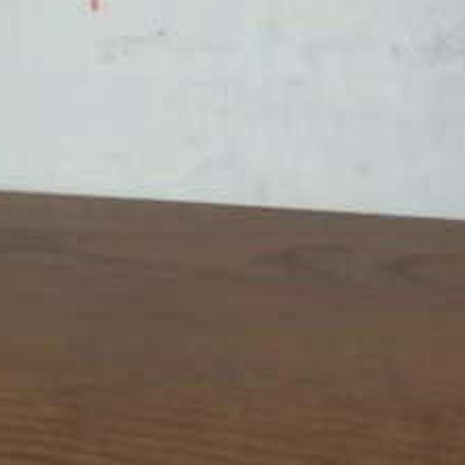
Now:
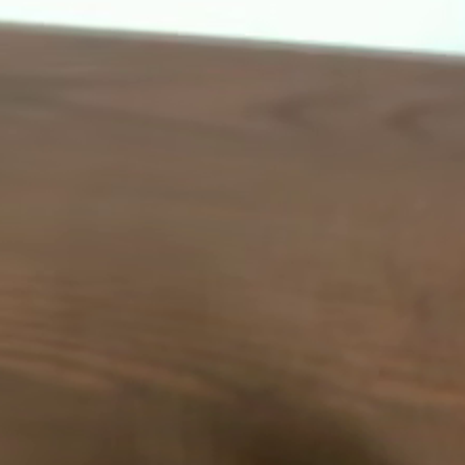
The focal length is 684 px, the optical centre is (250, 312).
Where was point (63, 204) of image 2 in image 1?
[74, 328]
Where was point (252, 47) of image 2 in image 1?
[256, 212]
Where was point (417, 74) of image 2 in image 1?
[409, 233]
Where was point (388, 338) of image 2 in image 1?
[397, 444]
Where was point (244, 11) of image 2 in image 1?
[248, 182]
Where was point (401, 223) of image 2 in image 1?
[402, 346]
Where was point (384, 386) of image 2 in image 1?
out of view
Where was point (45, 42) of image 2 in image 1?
[67, 207]
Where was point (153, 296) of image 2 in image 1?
[158, 406]
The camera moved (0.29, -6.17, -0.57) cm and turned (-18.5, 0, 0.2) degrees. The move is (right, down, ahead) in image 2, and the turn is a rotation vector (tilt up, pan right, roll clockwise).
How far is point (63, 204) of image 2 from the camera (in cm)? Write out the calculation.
Match in image 1: (74, 328)
Lens distortion: small
Without the rotation = (74, 328) rotated by (18.5, 0, -0.2) degrees = (66, 101)
Parallax in y = 101 - 204 = -103 px
Pixels from centre = 101 - 312 = -211 px
Depth = (focal length * move down - pixels from centre * move ahead) / parallax = (684 * (-6.17) - (-211) * (-0.57)) / (-103) = (-4220.28 - 120.27) / (-103) = -4340.55 / (-103) = 42.1 cm
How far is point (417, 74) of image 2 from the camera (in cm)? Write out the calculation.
Match in image 1: (409, 233)
Lens distortion: small
Without the rotation = (409, 233) rotated by (18.5, 0, -0.2) degrees = (424, -9)
Parallax in y = -9 - 74 = -83 px
Pixels from centre = -9 - 312 = -321 px
Depth = (focal length * move down - pixels from centre * move ahead) / parallax = (684 * (-6.17) - (-321) * (-0.57)) / (-83) = (-4220.28 - 182.97) / (-83) = -4403.25 / (-83) = 53.1 cm
